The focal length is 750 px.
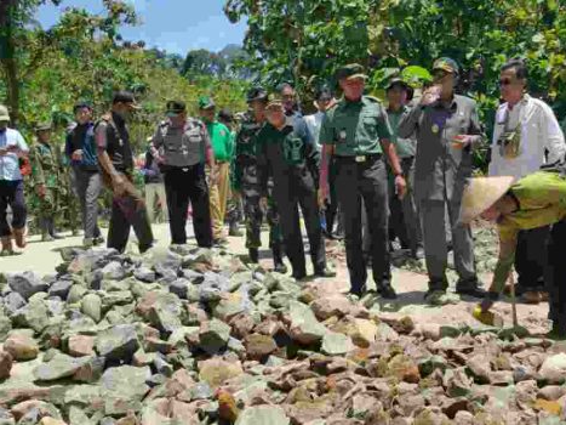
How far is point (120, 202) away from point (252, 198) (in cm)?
146

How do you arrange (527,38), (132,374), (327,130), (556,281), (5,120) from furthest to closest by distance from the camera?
(527,38), (5,120), (327,130), (556,281), (132,374)

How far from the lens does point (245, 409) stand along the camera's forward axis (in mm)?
3547

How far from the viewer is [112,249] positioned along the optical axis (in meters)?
6.73

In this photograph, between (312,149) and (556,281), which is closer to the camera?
(556,281)

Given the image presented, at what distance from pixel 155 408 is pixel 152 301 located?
1511 millimetres

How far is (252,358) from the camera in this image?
4530 mm

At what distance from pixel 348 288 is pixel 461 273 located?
106cm

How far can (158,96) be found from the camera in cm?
2788

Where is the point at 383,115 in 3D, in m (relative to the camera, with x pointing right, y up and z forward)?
(0.81, 0.78, 6.04)

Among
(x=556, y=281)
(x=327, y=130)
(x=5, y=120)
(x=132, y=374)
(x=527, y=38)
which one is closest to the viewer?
(x=132, y=374)

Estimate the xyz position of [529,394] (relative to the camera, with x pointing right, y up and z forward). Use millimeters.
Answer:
(1258, -926, 3796)

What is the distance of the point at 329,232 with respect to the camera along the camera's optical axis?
365 inches

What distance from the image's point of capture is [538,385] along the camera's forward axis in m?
3.99

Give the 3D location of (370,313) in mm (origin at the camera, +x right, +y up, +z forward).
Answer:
(602, -698, 5153)

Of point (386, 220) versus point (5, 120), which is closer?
point (386, 220)

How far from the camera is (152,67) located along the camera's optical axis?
3037 cm

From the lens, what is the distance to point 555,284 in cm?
496

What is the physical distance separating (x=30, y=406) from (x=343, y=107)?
3412 millimetres

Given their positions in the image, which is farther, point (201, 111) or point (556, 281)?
point (201, 111)

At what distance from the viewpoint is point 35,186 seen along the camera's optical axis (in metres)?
10.1

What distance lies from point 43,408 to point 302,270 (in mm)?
3676

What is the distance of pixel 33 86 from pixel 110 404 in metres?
17.9
